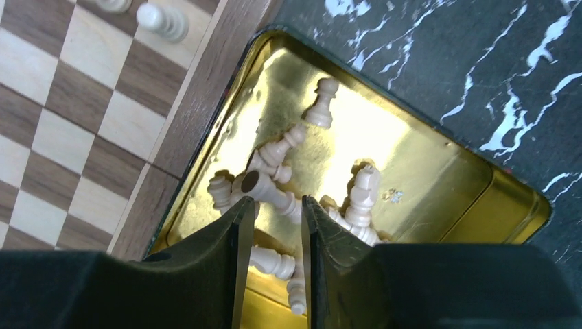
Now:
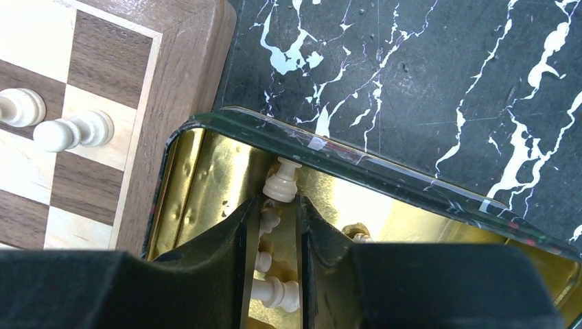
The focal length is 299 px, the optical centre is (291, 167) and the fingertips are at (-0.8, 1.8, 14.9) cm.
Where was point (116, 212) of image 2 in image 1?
[172, 106]
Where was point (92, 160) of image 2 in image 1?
[162, 56]
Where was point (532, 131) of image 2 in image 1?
[522, 104]
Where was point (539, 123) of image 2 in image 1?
[528, 98]
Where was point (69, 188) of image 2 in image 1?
[135, 76]
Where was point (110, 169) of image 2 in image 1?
[176, 66]
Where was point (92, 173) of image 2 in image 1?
[159, 67]
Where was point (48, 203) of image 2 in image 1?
[113, 87]
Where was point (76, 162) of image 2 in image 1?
[147, 55]
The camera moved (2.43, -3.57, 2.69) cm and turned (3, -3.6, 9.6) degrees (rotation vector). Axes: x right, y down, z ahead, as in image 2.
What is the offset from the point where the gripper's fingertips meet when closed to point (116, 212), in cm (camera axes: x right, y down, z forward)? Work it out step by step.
Same point in image 1: (172, 106)
Lens distortion: small
With the camera's turn undone = (172, 106) rotated by (-3, 3.6, -9.6) degrees = (187, 142)
Shift in x = 187 - 116 = 71 px
Pixels from centre = 187 - 291 = -104 px
Depth = (focal length × move right - pixels from centre × move ahead) / shift = (299 × 2.43 - (-104) × 2.69) / 71 = (726.57 - (-279.76)) / 71 = 1006.33 / 71 = 14.2 cm
Right of the camera = (x - centre x) × depth / focal length = (116 - 291) × 14.2 / 299 = -8.3 cm
Down from the camera = (y - centre y) × depth / focal length = (212 - 167) × 14.2 / 299 = 2.1 cm
Offset = (right, down, depth) - fingertips = (-8.3, 2.1, 14.2) - (-0.8, 1.8, 14.9) = (-7.5, 0.3, -0.7) cm
Between the fingers? no
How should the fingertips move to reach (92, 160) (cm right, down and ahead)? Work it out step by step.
Same point in image 1: (162, 56)
Lens distortion: small
With the camera's turn undone = (162, 56) rotated by (-3, 3.6, -9.6) degrees = (171, 96)
Shift in x = 171 - 92 = 79 px
Pixels from centre = 171 - 291 = -120 px
Depth = (focal length × move right - pixels from centre × move ahead) / shift = (299 × 2.43 - (-120) × 2.69) / 79 = (726.57 - (-322.8)) / 79 = 1049.37 / 79 = 13.3 cm
Right of the camera = (x - centre x) × depth / focal length = (92 - 291) × 13.3 / 299 = -8.9 cm
Down from the camera = (y - centre y) × depth / focal length = (160 - 167) × 13.3 / 299 = -0.3 cm
Offset = (right, down, depth) - fingertips = (-8.9, -0.3, 13.3) - (-0.8, 1.8, 14.9) = (-8.1, -2.1, -1.6) cm
Between the fingers? no
